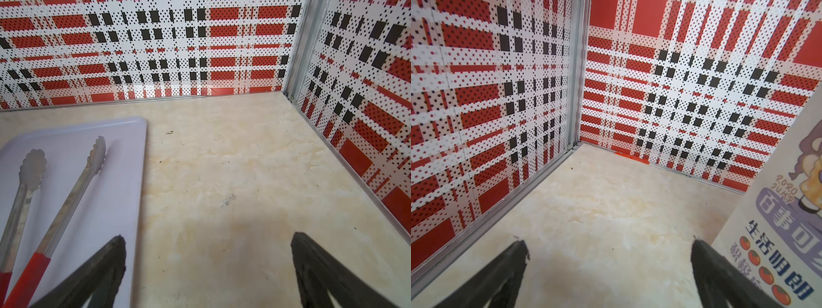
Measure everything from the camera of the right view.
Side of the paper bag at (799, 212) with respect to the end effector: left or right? right
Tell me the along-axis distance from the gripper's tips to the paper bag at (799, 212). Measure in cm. 5.4 centimetres
